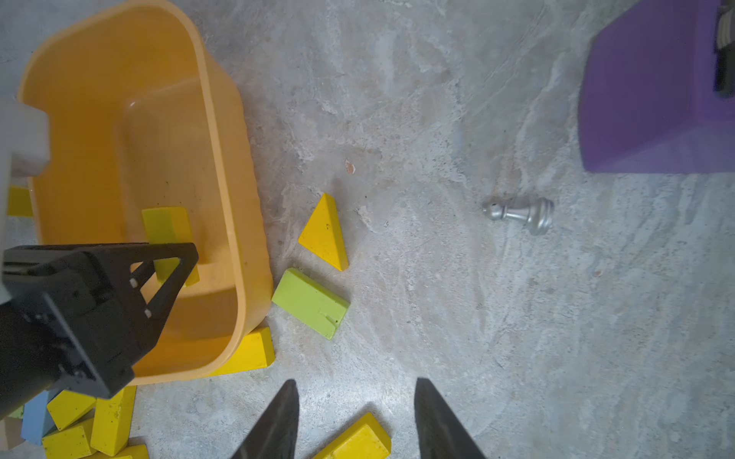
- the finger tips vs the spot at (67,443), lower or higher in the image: higher
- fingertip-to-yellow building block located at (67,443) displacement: left: 30.3 centimeters, down: 20.6 centimeters, forward: 8.6 centimeters
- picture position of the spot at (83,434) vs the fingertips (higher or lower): lower
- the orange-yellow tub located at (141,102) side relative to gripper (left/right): left
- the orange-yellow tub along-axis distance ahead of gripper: 21.1 centimeters
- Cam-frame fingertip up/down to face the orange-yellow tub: up
